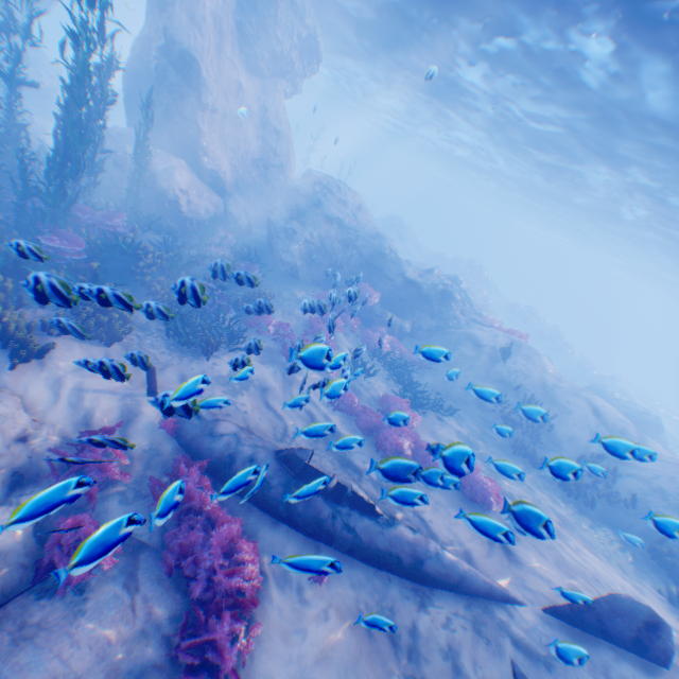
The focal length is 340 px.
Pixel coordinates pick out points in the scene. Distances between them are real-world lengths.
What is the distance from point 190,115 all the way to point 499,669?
19.5 metres

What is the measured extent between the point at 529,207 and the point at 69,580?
51.5 meters

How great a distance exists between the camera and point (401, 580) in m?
6.36

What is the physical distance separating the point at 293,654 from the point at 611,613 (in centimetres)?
533

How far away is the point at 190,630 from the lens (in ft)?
15.5

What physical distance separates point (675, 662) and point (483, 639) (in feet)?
11.4

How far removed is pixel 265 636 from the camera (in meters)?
5.12

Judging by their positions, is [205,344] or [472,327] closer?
[205,344]

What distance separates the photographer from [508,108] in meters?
18.0

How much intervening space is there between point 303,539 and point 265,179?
19.2 metres

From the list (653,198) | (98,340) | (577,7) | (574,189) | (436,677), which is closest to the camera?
(436,677)

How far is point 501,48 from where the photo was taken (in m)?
13.0

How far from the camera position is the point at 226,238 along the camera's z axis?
14500 millimetres

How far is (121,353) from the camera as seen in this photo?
347 inches

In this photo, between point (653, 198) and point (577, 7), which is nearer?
point (577, 7)

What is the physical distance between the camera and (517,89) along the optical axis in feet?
50.9

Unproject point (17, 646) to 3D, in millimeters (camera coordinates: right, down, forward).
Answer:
(-3714, 3543, 3916)

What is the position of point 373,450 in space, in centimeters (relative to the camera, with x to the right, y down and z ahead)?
(101, 324, 993)

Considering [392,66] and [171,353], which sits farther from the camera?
[392,66]

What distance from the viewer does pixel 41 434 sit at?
609cm

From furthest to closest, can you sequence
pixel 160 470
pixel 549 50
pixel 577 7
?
pixel 549 50 → pixel 577 7 → pixel 160 470

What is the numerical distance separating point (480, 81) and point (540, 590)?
20.5 m

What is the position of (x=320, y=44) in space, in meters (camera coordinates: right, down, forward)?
(-1.04, -16.55, 19.02)
